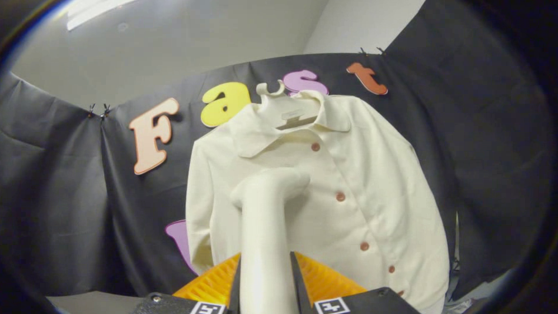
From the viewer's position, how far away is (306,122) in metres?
0.356

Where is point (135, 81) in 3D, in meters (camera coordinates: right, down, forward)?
(-1.637, -1.073, 1.617)

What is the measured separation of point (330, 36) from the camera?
1762 millimetres

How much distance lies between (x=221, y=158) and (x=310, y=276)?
0.255 metres

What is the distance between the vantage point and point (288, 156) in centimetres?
30.8

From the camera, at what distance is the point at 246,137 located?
0.316m

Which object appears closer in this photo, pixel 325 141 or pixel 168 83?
pixel 325 141

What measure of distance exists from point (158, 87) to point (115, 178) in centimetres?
58.8

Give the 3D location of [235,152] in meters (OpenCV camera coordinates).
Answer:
(-0.071, -0.008, 0.309)

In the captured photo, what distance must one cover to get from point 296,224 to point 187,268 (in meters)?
0.552

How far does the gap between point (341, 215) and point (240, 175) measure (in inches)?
6.65

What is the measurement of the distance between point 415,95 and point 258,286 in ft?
3.854

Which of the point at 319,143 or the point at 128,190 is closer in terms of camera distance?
the point at 319,143

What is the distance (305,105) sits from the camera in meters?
0.383

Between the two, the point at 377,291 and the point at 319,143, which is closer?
the point at 377,291

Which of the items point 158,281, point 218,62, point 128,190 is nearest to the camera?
point 158,281

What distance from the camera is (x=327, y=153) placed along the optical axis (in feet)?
1.043

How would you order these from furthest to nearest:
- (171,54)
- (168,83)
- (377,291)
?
(171,54), (168,83), (377,291)

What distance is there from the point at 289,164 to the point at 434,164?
76.0 cm

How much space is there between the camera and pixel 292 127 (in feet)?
1.149

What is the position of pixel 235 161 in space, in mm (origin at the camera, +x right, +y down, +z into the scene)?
(-70, 8, 301)

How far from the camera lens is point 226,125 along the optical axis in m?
0.355

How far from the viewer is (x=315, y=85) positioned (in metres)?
0.863
